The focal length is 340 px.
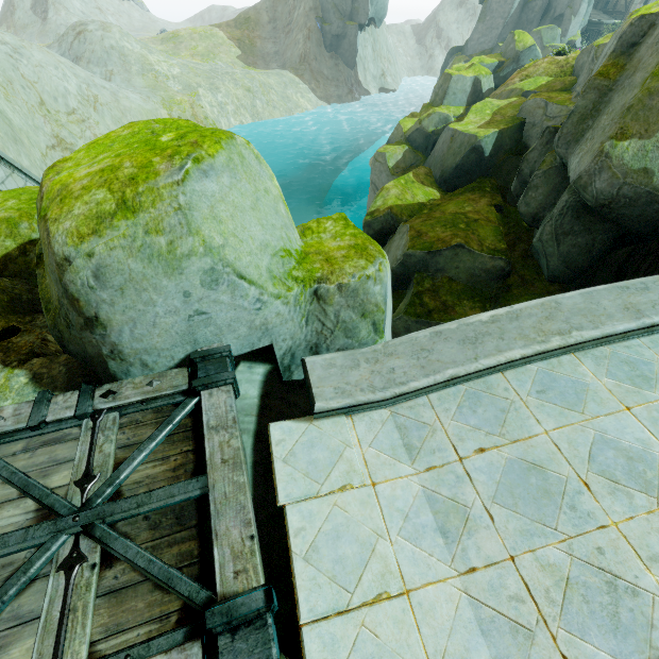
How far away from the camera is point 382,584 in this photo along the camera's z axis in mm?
2612

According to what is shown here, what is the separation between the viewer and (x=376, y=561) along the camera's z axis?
2716 millimetres

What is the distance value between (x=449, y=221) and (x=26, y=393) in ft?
43.5

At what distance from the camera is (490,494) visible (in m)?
3.08

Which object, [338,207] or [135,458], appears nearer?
[135,458]

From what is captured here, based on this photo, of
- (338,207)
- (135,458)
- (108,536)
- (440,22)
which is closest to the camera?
(108,536)

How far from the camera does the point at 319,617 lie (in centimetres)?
248

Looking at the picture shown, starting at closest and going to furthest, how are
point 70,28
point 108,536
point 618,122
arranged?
1. point 108,536
2. point 618,122
3. point 70,28

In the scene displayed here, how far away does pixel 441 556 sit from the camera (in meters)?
2.83

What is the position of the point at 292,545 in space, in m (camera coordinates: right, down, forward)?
(-0.30, 1.78, 2.78)

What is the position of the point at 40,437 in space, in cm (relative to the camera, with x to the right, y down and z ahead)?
(-289, 108, 342)

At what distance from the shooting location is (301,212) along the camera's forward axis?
131 feet

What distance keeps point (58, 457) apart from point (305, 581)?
261cm

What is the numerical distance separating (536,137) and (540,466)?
18.8 meters

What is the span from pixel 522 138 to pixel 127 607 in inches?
852

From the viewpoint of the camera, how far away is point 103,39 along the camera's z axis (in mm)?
34086

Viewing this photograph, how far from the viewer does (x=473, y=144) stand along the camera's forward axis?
16.3 metres

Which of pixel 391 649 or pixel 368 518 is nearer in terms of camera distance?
pixel 391 649

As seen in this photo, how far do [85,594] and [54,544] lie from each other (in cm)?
48

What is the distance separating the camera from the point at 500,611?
2.55m

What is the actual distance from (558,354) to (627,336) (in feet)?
2.59

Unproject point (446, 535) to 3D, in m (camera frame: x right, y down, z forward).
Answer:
(1.03, 1.79, 2.94)
